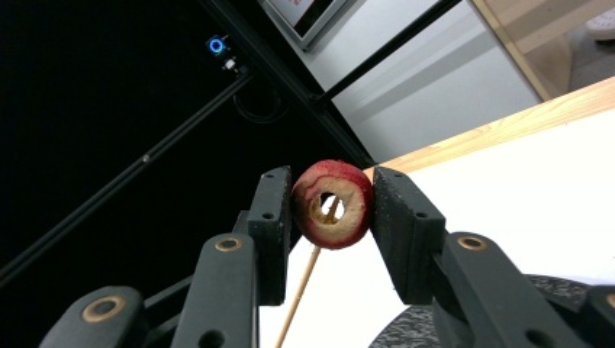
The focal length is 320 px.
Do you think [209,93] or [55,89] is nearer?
[55,89]

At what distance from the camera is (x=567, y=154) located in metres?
0.274

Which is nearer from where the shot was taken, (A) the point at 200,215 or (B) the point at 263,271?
(B) the point at 263,271

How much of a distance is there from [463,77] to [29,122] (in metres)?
1.623

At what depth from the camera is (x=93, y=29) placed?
115.7 cm

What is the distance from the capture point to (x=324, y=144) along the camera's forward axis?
5.172 ft

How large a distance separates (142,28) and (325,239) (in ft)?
4.800

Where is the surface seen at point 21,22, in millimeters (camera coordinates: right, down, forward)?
(-952, -504, 1047)

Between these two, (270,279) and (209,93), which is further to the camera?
(209,93)

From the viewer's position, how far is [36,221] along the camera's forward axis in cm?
98.8

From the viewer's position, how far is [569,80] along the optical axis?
4.428 feet

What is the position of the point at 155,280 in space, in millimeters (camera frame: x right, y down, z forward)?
(-548, 389, 1139)

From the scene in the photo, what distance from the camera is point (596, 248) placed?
200 millimetres

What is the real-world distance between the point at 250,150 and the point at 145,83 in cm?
49.0

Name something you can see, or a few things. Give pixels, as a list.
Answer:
- red fruit ring (334, 203)

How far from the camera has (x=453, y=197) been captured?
0.346 metres

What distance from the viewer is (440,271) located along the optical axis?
0.224 ft

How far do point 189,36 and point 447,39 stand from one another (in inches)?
42.74
